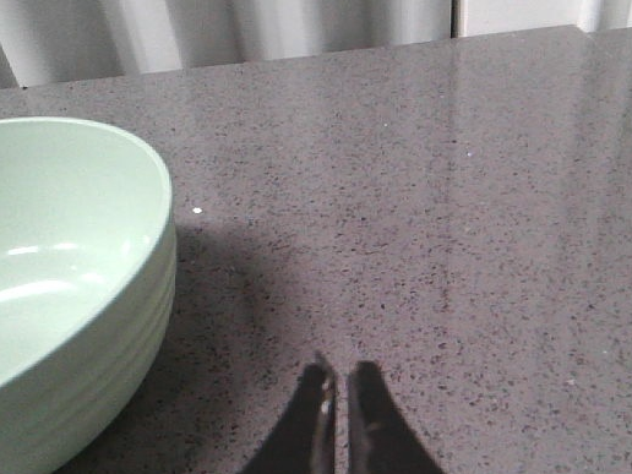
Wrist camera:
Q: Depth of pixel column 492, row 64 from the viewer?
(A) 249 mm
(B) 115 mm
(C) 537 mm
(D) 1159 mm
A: C
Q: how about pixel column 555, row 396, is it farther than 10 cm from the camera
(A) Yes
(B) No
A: A
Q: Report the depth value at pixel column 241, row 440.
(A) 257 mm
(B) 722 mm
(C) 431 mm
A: A
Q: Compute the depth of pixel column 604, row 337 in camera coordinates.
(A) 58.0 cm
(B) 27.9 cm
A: B
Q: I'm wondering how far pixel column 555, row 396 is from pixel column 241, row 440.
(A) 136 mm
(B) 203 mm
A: A
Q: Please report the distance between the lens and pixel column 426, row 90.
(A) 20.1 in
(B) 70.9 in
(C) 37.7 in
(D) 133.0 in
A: A
